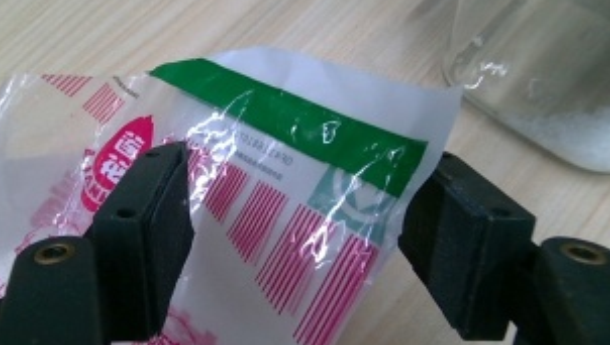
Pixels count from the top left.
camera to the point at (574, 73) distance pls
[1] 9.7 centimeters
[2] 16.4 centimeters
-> 2
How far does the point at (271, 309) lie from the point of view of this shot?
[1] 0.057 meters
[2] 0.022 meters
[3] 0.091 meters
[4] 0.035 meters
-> 3
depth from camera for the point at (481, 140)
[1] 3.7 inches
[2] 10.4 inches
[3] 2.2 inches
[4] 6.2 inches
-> 4
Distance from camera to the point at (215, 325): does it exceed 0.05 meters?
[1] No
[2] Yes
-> 2
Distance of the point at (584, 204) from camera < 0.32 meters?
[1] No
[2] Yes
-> 2
